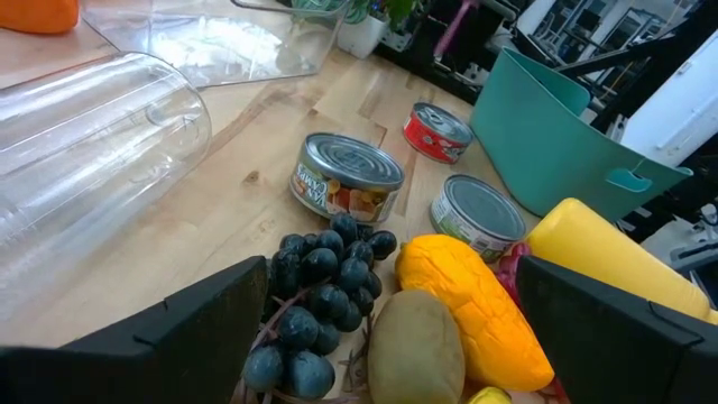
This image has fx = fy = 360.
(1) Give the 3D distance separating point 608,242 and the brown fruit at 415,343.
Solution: about 222 millimeters
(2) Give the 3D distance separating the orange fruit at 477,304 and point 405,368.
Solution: about 65 millimeters
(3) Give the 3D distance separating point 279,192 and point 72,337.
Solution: about 154 millimeters
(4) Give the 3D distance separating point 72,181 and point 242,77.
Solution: about 221 millimeters
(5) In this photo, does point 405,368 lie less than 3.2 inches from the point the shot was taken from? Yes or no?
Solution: no
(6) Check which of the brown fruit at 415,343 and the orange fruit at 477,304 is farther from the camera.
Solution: the orange fruit
